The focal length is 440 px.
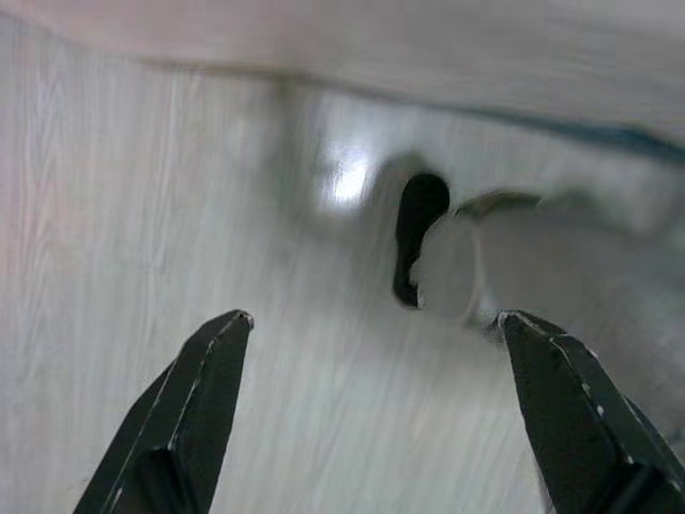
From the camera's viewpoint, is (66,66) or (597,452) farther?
(66,66)

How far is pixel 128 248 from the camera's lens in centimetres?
58.7

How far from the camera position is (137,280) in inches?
23.47

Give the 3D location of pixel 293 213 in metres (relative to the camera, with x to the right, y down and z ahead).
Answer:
(-0.069, -0.056, 0.588)

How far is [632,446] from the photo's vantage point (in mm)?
69

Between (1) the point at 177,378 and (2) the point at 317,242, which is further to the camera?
(2) the point at 317,242

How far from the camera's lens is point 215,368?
0.09 m

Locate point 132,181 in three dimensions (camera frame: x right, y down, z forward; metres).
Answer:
(-0.278, -0.096, 0.568)

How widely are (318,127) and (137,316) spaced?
1.175ft

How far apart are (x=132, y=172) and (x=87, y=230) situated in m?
0.10

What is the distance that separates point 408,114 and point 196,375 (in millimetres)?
533

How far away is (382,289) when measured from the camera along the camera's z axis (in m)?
0.61

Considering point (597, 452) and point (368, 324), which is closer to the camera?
point (597, 452)

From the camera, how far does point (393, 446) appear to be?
0.67 metres

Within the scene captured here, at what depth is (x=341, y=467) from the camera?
677mm

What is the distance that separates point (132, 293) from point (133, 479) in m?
0.60

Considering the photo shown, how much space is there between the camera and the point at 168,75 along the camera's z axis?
54.2 centimetres

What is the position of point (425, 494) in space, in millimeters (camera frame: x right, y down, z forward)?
(127, 380, 692)

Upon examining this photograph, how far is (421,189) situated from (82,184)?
44.1 cm

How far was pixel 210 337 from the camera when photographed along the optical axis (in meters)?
0.09

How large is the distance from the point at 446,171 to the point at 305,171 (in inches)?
7.32
